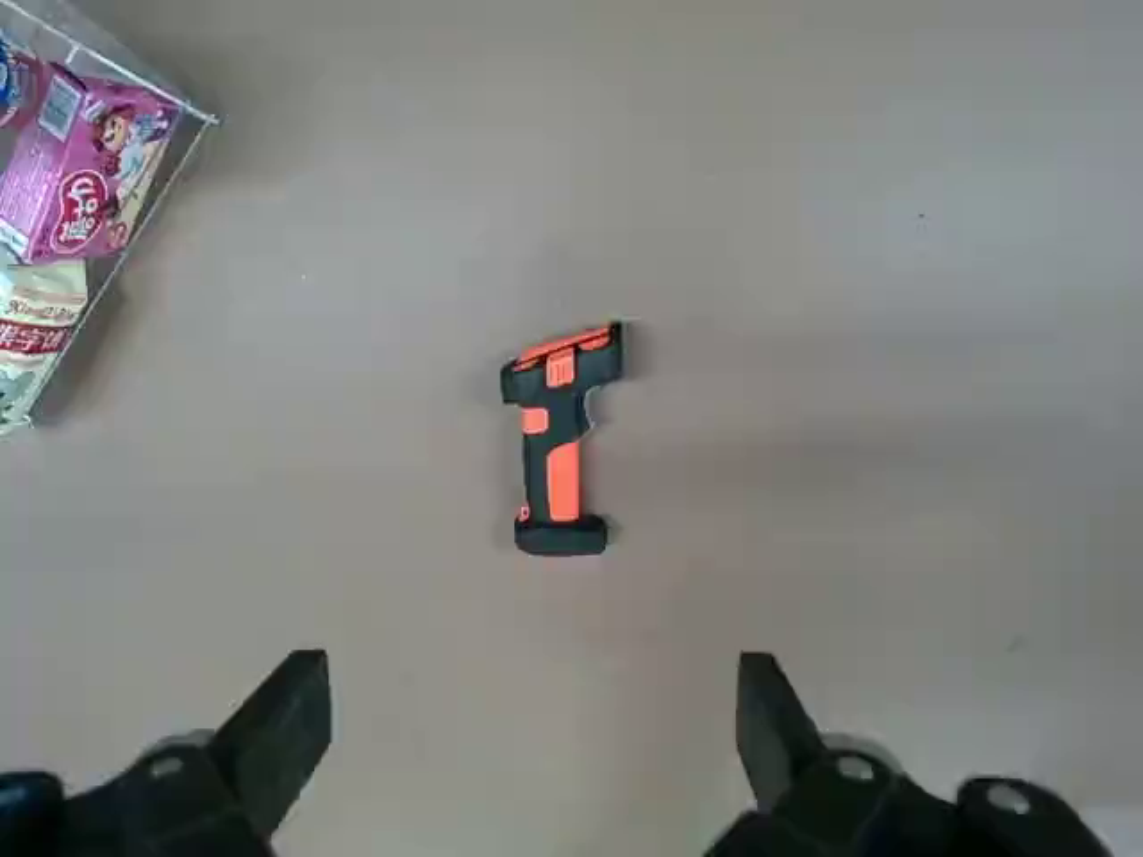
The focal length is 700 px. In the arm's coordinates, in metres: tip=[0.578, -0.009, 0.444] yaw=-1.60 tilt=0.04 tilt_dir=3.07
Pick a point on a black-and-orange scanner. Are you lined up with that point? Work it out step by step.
Black-and-orange scanner: pixel (563, 436)
Where the gripper would land: (573, 418)
Offset right in the image ≈ -0.008 m
Offset up in the image ≈ -0.015 m
Image right, in the arm's axes = (cos(yaw), sin(yaw)) = (cos(-1.60), sin(-1.60)) = (-0.029, -1.000)
Image up, in the arm's axes = (-sin(yaw), cos(yaw)) = (1.000, -0.029)
Move = offset right × image right + offset up × image up = -0.008 × (-0.029, -1.000) + (-0.015) × (1.000, -0.029) = (-0.015, 0.008) m
New position = tip + move = (0.578, -0.009) + (-0.015, 0.008) = (0.563, -0.001) m
Length of the move = √((-0.015)² + 0.008²) = 0.017 m
Lined up (within 0.02 m)? 0.017 < 0.02, so yes
